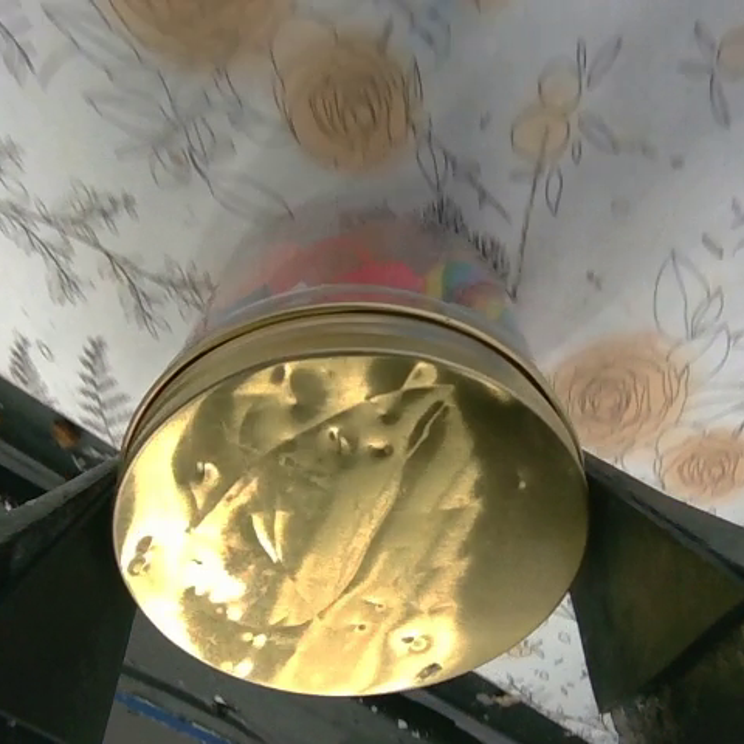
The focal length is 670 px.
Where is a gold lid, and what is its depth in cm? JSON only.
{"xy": [352, 512], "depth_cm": 11.4}
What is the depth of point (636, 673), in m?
0.103
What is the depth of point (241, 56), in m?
0.138
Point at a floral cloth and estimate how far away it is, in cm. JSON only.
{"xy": [713, 166], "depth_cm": 15.0}
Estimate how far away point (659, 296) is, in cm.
16.8
